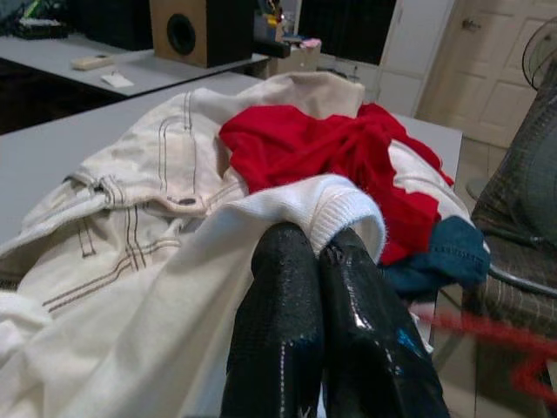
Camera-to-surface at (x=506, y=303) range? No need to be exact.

87 cm

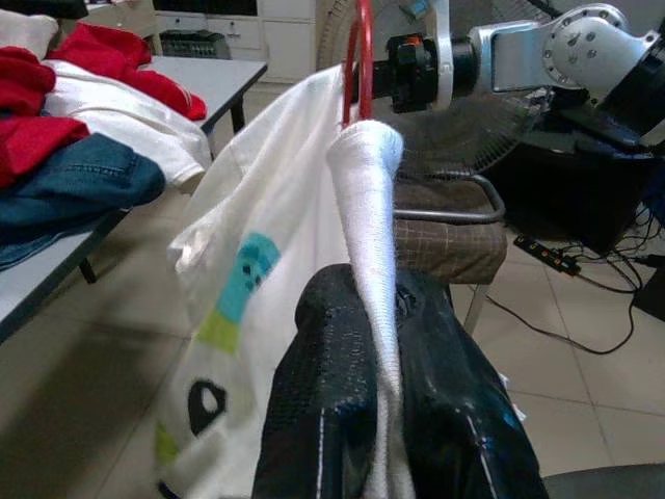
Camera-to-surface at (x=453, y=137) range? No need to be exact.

93 cm

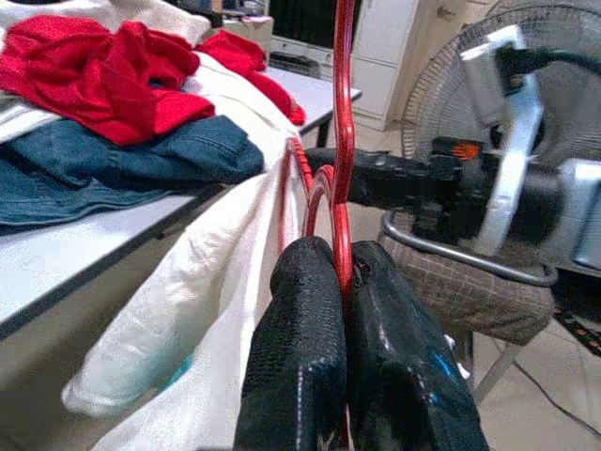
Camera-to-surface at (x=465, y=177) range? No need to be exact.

19 cm

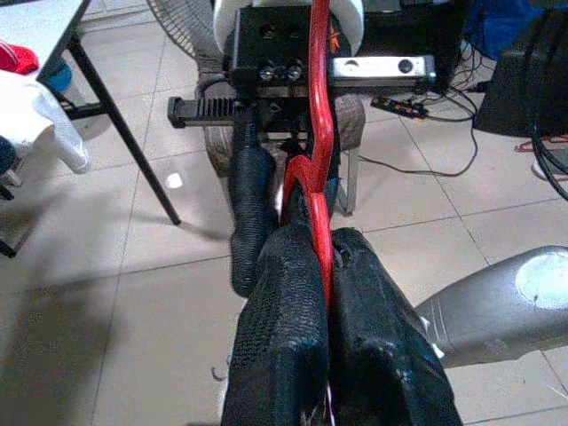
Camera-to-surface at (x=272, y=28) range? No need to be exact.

14 cm

